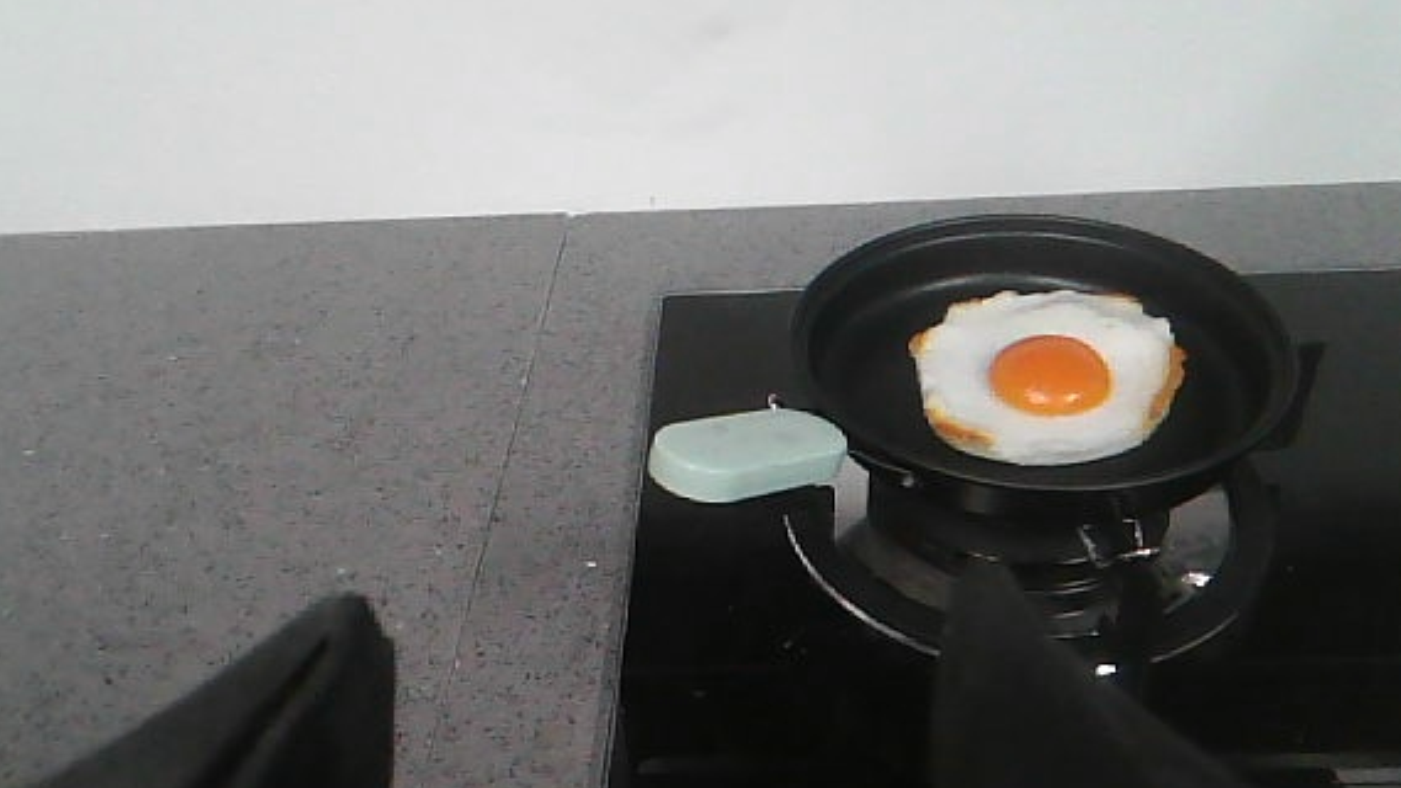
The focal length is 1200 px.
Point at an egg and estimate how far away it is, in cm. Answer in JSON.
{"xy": [1030, 375], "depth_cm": 41.1}
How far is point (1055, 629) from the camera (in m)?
0.406
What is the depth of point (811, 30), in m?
0.634
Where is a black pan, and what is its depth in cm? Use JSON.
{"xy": [890, 289], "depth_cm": 46.8}
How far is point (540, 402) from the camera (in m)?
0.556
